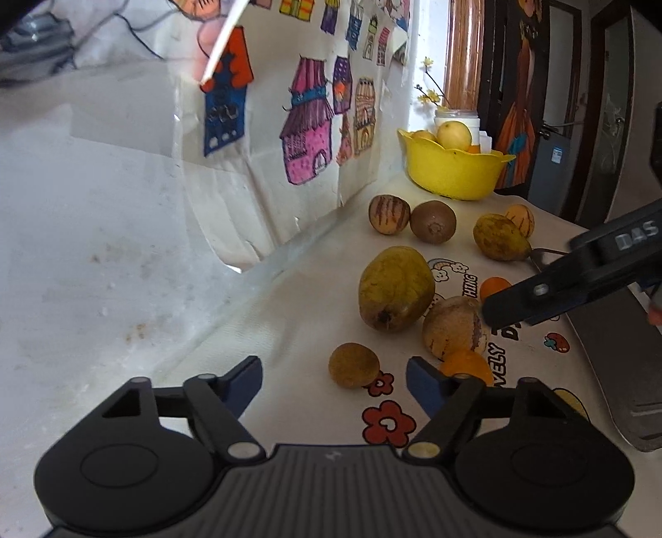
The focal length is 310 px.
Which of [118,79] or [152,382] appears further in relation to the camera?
[152,382]

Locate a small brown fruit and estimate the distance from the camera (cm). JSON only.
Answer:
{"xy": [354, 365], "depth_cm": 16.7}

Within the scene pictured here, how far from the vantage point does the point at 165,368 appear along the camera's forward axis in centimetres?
16.7

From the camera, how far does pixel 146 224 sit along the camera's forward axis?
135mm

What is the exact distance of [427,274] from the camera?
8.10 inches

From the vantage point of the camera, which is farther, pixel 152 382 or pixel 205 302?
pixel 205 302

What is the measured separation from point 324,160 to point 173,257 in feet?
0.576

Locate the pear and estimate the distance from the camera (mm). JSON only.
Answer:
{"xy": [395, 288], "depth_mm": 192}

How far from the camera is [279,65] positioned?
6.75 inches

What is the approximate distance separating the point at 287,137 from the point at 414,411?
21.2cm

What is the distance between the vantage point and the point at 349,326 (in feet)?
0.728

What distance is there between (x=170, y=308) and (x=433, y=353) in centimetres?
17.0

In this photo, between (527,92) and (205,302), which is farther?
(527,92)

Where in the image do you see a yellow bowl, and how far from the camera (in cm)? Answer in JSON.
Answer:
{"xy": [453, 172], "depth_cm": 44.8}

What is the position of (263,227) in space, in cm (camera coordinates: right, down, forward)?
(-4.7, -3.9, 19.9)

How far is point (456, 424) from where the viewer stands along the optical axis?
0.219 feet

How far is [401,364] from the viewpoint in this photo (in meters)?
0.195

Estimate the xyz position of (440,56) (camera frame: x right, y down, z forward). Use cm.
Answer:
(22.3, -48.0, 48.1)

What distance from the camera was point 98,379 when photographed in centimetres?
12.2

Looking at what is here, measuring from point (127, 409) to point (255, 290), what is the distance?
0.174 meters
